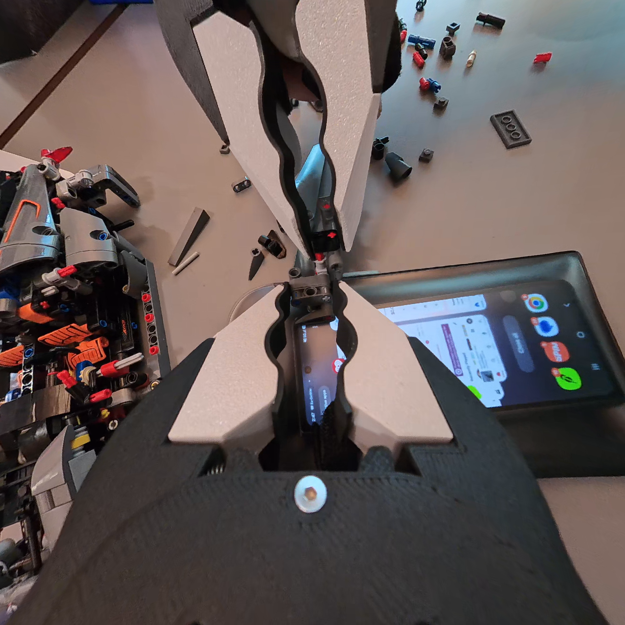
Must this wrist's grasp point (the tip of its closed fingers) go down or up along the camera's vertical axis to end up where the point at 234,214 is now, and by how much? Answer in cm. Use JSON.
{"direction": "up", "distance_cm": 6.2}

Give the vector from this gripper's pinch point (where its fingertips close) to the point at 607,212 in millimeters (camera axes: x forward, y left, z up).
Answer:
(13, -185, 47)

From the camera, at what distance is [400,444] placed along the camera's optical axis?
62 millimetres

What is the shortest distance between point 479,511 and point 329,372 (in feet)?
0.312

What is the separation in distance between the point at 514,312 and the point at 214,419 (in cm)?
15.6

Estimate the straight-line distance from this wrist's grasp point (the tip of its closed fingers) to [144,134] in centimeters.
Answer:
24.8

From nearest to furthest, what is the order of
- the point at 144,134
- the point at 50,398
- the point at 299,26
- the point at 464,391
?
1. the point at 464,391
2. the point at 299,26
3. the point at 50,398
4. the point at 144,134

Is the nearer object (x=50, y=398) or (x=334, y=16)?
(x=334, y=16)

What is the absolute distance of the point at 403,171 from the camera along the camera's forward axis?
0.187m

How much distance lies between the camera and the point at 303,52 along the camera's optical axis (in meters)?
0.099

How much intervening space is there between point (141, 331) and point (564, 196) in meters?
0.301

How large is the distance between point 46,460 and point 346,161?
0.189 m

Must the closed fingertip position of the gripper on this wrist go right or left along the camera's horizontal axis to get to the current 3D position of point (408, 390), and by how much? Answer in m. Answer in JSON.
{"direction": "right", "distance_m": 0.027}

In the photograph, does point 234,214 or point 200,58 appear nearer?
point 200,58

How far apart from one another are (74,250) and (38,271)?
22 mm

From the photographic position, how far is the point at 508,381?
131mm

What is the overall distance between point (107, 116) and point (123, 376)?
283 millimetres

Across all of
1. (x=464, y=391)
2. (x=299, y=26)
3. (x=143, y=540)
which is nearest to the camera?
(x=143, y=540)

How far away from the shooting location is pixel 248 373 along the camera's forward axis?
3.14 inches

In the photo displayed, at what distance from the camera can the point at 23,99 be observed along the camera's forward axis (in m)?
0.303

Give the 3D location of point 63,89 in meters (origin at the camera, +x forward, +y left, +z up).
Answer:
(0.298, 0.283, 0.254)

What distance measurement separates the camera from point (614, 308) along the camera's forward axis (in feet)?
0.483

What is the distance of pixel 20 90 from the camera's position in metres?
0.311

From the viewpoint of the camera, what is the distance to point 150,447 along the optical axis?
0.060 m

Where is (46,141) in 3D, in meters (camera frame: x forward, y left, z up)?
(0.272, 0.276, 0.177)

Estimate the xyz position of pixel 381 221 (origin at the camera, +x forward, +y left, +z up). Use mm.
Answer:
(187, -49, 65)

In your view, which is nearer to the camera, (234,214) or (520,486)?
(520,486)
